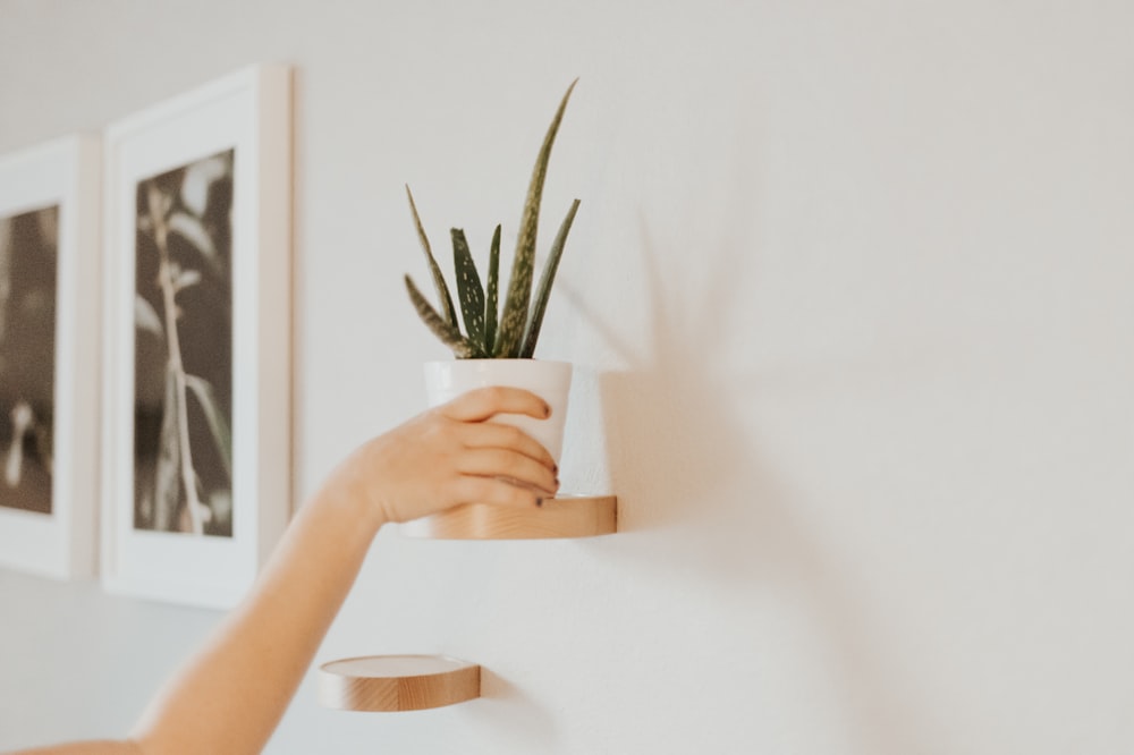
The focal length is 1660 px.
<question>What is the distance between the camera and the green leaf at pixel (527, 246)? No need to be exact.</question>
<answer>977 mm.</answer>
<question>The green leaf at pixel (527, 246) length? No need to be exact.</question>
<answer>168 mm.</answer>
<question>I'd like the real length of the white ceramic pot at pixel (512, 378), please. No need to be exact.</question>
<answer>86 mm.</answer>
<question>Compare the depth of the framed photograph at pixel (197, 342) and the white ceramic pot at pixel (512, 378). Which is farther?</question>
<answer>The framed photograph.</answer>
<question>What's the physical length of the framed photograph at pixel (197, 342)? No need to be exact.</question>
<answer>419 mm.</answer>
